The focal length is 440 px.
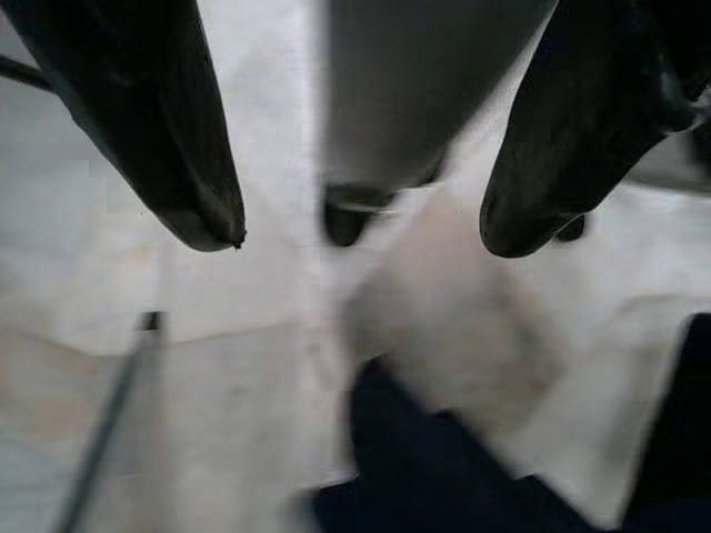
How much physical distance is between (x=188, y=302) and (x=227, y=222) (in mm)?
553

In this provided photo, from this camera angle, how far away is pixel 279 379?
60.3cm

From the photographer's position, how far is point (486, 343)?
2.021ft

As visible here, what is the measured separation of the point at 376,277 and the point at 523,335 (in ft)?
0.73

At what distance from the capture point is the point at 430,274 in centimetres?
61.2

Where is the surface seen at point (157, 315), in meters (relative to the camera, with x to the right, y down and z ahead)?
(-0.267, 0.055, 0.600)

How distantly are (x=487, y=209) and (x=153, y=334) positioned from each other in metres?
0.58

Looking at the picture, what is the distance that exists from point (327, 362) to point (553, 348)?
0.32 m

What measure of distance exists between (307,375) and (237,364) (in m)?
0.10

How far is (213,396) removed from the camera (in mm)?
600

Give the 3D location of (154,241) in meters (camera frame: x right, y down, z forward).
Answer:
(-0.272, -0.047, 0.604)

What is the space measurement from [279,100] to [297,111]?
29 mm

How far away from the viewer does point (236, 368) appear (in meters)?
0.60

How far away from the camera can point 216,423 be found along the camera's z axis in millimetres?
600

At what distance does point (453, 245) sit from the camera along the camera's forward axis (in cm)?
61.4

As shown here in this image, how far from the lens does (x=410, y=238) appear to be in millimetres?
611

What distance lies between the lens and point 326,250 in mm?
606

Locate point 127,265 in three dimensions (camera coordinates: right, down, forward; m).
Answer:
(-0.310, -0.013, 0.604)
